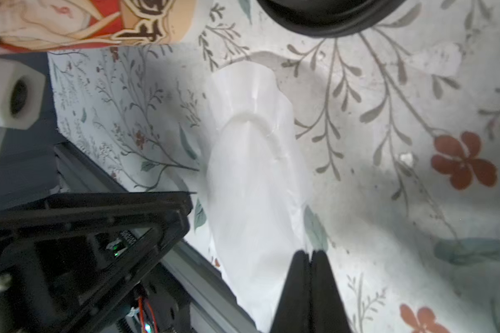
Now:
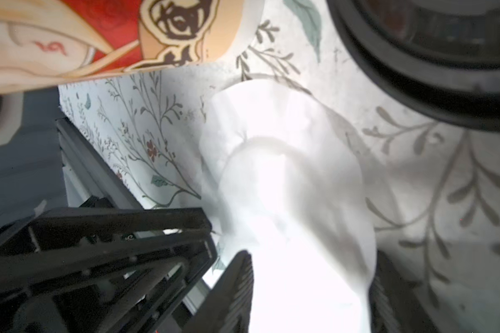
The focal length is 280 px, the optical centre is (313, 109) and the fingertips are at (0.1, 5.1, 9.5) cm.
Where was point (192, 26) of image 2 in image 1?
[157, 4]
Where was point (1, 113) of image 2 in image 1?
[26, 102]
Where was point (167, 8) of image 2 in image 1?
out of view
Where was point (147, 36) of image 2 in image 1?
[126, 9]
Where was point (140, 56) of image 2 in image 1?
[122, 25]
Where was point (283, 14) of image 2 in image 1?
out of view
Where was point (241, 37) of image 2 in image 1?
[198, 17]
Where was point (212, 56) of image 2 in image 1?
[177, 32]
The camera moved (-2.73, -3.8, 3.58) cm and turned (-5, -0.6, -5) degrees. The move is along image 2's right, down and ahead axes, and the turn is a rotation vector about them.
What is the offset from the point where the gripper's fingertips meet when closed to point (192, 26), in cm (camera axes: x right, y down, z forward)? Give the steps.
In image 1: (157, 4)
Lens distortion: small
Corrected for the turn = (157, 4) rotated by (5, 0.6, 5) degrees = (166, -38)
Shift in y = -38 - 26 = -64 px
Pixels from centre = -38 - 109 = -147 px
Depth = (focal length * move down - pixels from centre * move ahead) / shift = (280 * (-3.8) - (-147) * 3.58) / (-64) = (-1064 - (-526.26)) / (-64) = -537.74 / (-64) = 8.4 cm
Right of the camera ~ -3.6 cm
Down from the camera ~ -2.3 cm
From the fingertips = (right, down, depth) - fingertips = (-3.6, -2.3, 8.4) - (0.1, 5.1, 9.5) = (-3.7, -7.4, -1.1) cm
If I closed now, would that point be between the fingertips? no
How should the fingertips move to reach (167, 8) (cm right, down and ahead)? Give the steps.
In image 1: out of view, so can't triangulate
Depth ~ 8.1 cm
Right of the camera ~ -4.2 cm
Down from the camera ~ -2.7 cm
From the fingertips = (right, down, depth) - fingertips = (-4.2, -2.7, 8.1) - (0.1, 5.1, 9.5) = (-4.3, -7.8, -1.4) cm
If I closed now, would that point be between the fingertips? no
